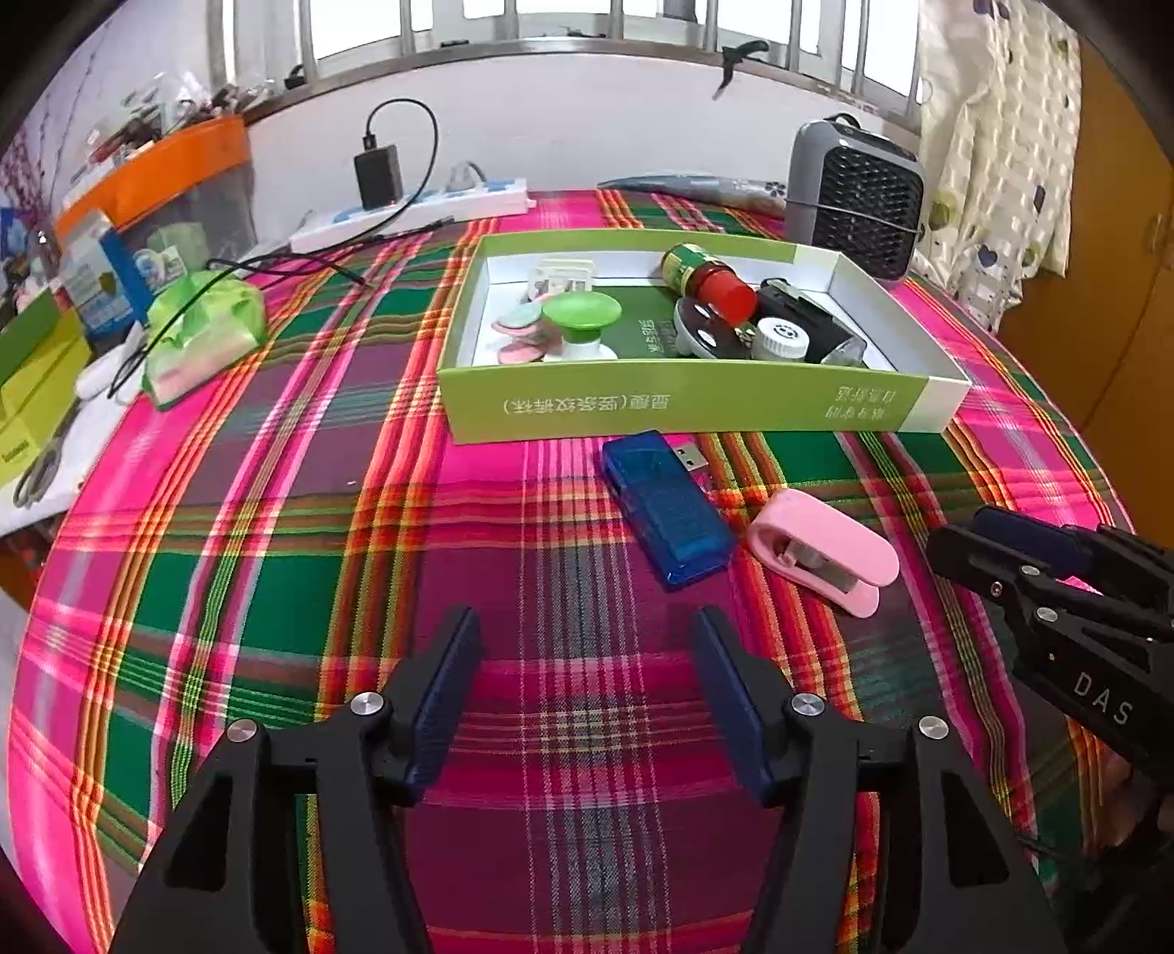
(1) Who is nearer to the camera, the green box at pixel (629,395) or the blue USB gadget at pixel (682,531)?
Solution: Pretty sure it's the blue USB gadget.
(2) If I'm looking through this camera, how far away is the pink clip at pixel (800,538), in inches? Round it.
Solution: 5 inches.
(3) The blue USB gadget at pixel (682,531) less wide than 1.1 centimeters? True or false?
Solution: False.
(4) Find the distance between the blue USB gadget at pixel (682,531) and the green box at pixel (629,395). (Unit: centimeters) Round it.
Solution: roughly 5 centimeters
